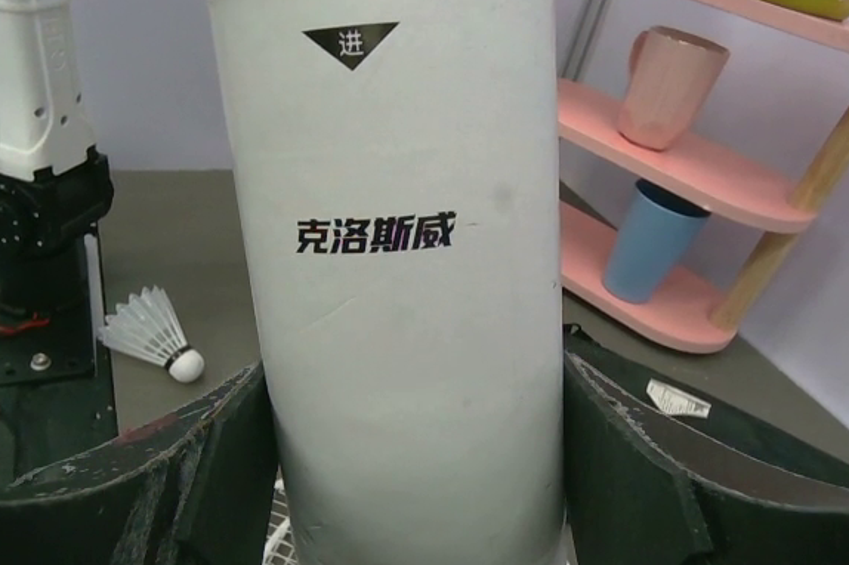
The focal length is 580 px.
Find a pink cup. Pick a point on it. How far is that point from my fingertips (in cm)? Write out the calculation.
Where the fingertips would meet: at (424, 366), depth ≈ 14.9 cm
Pink cup: at (669, 83), depth ≈ 57.7 cm
Forward = object depth − fingertip depth = 57.7 − 14.9 = 42.8 cm
Right of the fingertips ≈ 23.4 cm
Down from the fingertips ≈ -22.5 cm
Straight-line distance = √(forward² + right² + down²) = √(42.8² + 23.4² + (-22.5)²) = 53.7 cm
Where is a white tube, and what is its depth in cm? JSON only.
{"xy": [395, 150], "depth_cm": 8.7}
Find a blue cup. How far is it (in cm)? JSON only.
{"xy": [650, 238], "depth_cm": 63.1}
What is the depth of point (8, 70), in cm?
36.6
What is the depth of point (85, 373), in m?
0.453
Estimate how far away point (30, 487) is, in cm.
6.7
